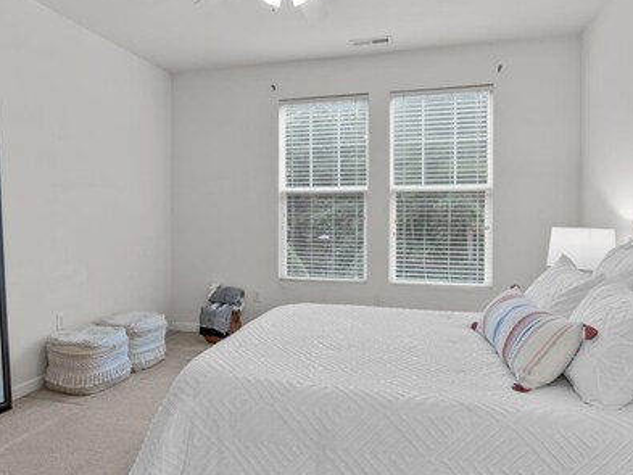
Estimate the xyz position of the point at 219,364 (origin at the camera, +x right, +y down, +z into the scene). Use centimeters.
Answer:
(-36, 47, 183)

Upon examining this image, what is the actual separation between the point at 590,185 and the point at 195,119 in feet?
11.6

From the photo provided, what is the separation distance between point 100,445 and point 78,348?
879 millimetres

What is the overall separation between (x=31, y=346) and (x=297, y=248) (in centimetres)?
241

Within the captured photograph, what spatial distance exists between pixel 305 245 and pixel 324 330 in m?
2.41

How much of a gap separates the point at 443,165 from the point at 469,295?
1154mm

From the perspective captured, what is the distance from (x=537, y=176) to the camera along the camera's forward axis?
4261 millimetres

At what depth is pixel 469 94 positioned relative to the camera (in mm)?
4337

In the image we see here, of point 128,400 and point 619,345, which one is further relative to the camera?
point 128,400

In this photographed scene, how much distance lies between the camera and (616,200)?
338 cm

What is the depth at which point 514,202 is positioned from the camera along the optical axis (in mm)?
4305

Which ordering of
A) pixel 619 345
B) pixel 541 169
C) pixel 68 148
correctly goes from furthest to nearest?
pixel 541 169 > pixel 68 148 > pixel 619 345

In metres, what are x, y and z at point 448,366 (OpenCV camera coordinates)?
(0.50, 0.49, 1.96)

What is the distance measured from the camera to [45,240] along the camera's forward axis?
133 inches

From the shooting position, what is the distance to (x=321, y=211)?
4.73 metres

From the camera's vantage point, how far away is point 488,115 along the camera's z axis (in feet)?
14.1

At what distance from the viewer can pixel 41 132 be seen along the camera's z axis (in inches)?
131

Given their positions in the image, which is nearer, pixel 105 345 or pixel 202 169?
pixel 105 345

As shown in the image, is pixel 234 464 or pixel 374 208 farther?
pixel 374 208

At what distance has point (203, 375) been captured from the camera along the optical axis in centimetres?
176

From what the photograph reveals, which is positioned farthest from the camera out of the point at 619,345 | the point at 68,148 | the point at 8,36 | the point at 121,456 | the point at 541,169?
the point at 541,169

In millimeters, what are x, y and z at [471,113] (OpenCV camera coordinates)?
(1325, -1078, 4350)

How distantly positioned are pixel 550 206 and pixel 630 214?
1.12 m
